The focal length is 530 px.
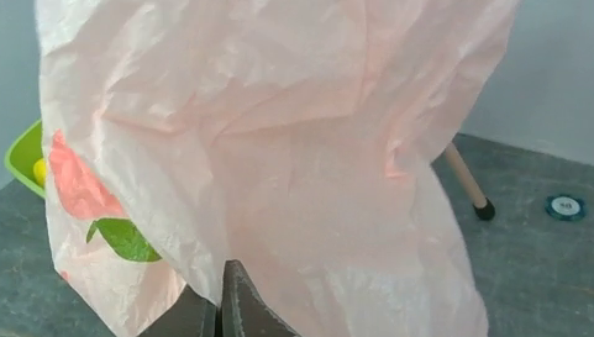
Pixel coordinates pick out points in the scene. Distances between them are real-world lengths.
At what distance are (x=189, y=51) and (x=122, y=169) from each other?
0.037m

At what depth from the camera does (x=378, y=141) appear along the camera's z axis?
18.5cm

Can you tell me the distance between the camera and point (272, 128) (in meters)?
0.166

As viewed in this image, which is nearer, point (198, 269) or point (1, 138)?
point (198, 269)

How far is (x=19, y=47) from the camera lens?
84.1 cm

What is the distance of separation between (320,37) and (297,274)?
7.1cm

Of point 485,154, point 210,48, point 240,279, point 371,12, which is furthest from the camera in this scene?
point 485,154

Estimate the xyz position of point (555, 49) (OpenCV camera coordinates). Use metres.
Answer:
(0.272, -0.125, 0.621)

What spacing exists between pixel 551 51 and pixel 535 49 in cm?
1.6

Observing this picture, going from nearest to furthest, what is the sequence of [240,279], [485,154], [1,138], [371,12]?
1. [240,279]
2. [371,12]
3. [485,154]
4. [1,138]

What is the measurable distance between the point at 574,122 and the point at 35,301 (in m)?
0.674

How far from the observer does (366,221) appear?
0.589 ft

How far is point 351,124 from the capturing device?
17.8 centimetres

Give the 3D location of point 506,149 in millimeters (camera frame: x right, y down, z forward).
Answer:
(258, -21, 707)

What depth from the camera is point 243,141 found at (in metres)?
0.160

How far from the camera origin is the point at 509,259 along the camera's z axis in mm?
584

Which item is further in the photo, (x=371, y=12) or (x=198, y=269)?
(x=371, y=12)

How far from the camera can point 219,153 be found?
0.153 metres

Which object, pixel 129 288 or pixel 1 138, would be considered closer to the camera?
pixel 129 288

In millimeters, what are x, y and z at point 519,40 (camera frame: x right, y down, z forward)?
(241, -140, 635)

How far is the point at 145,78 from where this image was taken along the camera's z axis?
0.137m

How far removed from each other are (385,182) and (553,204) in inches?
20.17

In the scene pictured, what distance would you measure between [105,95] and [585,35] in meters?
0.584
